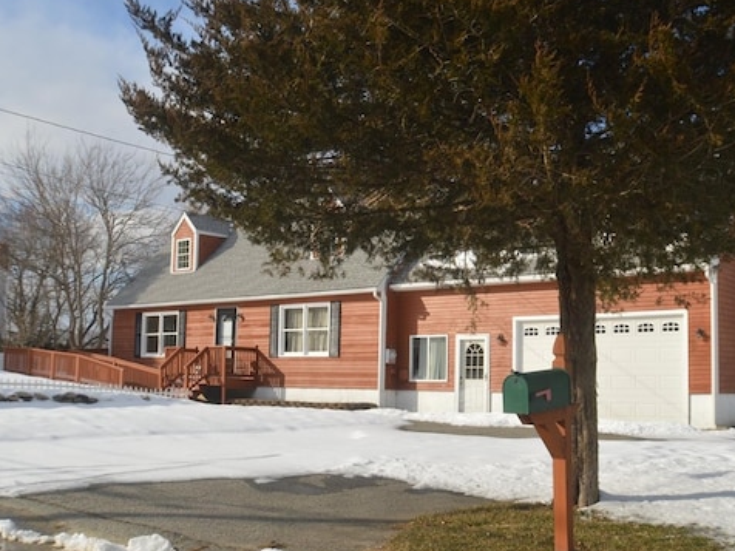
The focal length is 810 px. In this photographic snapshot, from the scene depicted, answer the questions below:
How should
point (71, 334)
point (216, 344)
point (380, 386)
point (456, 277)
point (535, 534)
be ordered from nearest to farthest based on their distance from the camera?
point (535, 534), point (456, 277), point (380, 386), point (216, 344), point (71, 334)

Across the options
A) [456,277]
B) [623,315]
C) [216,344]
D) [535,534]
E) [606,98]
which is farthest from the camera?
[216,344]

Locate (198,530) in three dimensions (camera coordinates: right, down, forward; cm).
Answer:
(-154, 233, 742)

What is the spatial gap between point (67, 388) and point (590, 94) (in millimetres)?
14549

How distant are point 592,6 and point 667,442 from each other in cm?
932

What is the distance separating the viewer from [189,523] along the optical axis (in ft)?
25.0

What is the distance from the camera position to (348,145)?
21.6 feet

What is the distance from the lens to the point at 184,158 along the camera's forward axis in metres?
8.05

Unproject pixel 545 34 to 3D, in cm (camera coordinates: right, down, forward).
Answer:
(124, -168, 564)

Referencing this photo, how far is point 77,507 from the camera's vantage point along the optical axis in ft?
26.8

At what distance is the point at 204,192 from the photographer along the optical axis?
809cm

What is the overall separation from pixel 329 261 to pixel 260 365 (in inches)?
641

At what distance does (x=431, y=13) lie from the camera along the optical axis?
5.64 metres

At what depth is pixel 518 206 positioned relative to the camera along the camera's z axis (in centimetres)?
706

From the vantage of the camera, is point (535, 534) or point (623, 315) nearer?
point (535, 534)

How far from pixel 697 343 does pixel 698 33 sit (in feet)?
42.0

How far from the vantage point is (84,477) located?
9.72m

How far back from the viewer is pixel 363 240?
8.66 metres

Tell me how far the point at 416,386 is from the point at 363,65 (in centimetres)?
1656

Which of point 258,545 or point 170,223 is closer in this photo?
point 258,545

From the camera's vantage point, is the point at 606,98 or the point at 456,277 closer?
the point at 606,98

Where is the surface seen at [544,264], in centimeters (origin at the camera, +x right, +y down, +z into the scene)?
(205, -13, 937)

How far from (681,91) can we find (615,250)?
237 centimetres
